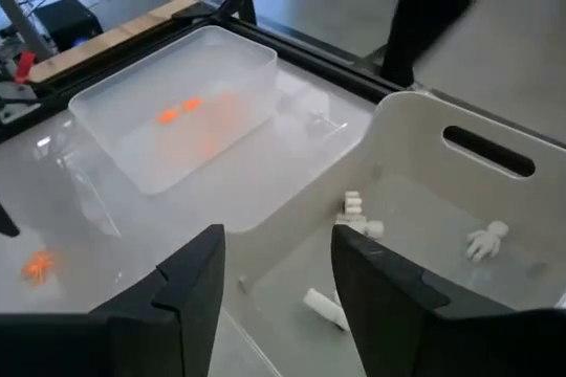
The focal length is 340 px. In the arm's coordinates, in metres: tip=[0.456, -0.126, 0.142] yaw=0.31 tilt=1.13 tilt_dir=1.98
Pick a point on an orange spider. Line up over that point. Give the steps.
Orange spider: pixel (40, 265)
Going straight down, the gripper lands at: (315, 369)
Gap right in the picture ≈ -0.227 m
Gap up in the picture ≈ 0.092 m
Picture right, in the arm's axes = (cos(yaw), sin(yaw)) = (cos(0.31), sin(0.31)) = (0.952, 0.305)
Picture up, in the arm's axes = (-sin(yaw), cos(yaw)) = (-0.305, 0.952)
Move = gap right * picture right + gap up * picture up = -0.227 * (0.952, 0.305) + 0.092 * (-0.305, 0.952) = (-0.244, 0.018) m
Goal = tip + move = (0.456, -0.126) + (-0.244, 0.018) = (0.212, -0.108) m
Distance to move = sqrt((-0.244)^2 + 0.018^2) = 0.245 m
Already lined up (within 0.02 m)? 0.245 >= 0.02, so no
